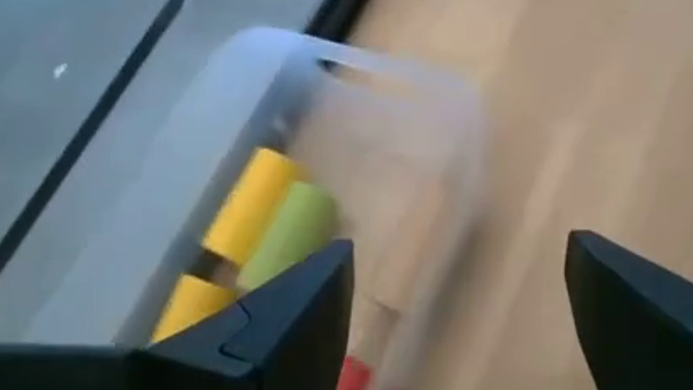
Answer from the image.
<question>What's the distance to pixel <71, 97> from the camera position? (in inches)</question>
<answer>I'd estimate 69.6 inches.</answer>
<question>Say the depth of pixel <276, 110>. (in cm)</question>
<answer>Pixel <276, 110> sits about 31.2 centimetres away.</answer>
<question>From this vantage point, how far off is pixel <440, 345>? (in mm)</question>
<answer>Its depth is about 261 millimetres.</answer>
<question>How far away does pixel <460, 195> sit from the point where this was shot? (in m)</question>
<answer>Its depth is about 0.246 metres.</answer>
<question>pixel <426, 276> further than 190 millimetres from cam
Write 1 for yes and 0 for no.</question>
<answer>1</answer>
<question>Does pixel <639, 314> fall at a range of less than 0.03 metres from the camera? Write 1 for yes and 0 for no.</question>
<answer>0</answer>
